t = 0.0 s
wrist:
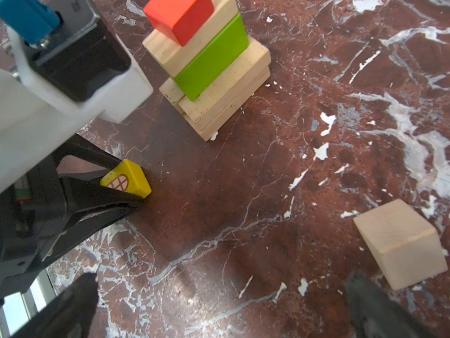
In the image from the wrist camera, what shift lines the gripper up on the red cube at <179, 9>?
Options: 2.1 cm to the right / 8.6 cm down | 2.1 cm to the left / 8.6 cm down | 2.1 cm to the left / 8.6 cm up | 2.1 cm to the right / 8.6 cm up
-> 2.1 cm to the left / 8.6 cm up
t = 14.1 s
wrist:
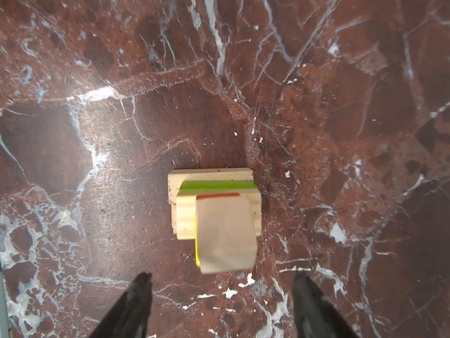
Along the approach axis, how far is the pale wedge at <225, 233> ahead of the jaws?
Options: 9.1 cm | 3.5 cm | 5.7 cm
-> 3.5 cm
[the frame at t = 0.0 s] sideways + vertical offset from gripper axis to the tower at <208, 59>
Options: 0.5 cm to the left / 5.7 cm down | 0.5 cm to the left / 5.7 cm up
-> 0.5 cm to the left / 5.7 cm up
